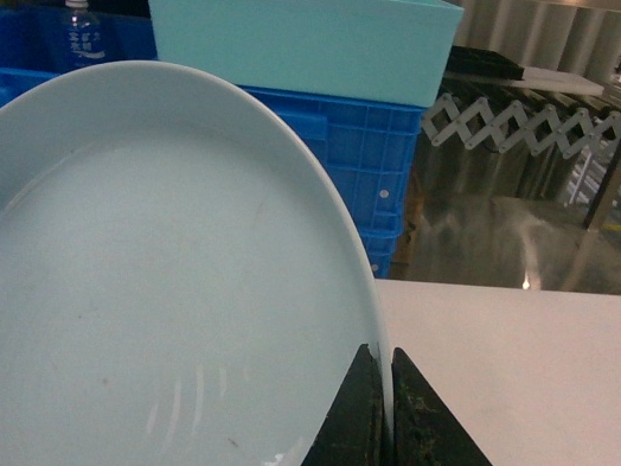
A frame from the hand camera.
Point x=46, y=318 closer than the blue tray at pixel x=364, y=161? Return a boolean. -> True
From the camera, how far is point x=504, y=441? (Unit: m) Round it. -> 0.41m.
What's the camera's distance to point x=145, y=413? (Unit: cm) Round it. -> 13cm.
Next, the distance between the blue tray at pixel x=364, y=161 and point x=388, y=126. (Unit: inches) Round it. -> 2in.
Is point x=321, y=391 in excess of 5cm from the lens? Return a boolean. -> True
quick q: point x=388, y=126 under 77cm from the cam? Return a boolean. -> True
